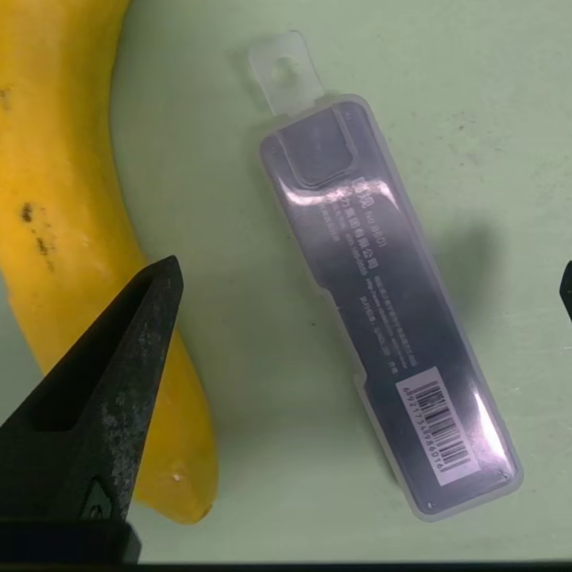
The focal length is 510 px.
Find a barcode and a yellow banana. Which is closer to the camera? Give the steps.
Barcode: pixel (438, 426), depth: about 15.0 cm
Yellow banana: pixel (54, 239), depth: about 12.8 cm
Comparison: 12.8 < 15.0
Closer: yellow banana
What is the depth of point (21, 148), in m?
0.126
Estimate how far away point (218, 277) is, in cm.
16.4
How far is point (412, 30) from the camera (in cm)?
15.4
